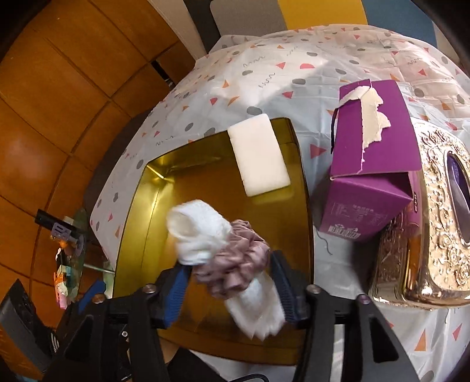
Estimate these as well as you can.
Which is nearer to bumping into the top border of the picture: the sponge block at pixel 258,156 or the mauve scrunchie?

the sponge block

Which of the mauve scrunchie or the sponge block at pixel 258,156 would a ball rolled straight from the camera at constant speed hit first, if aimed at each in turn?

the mauve scrunchie

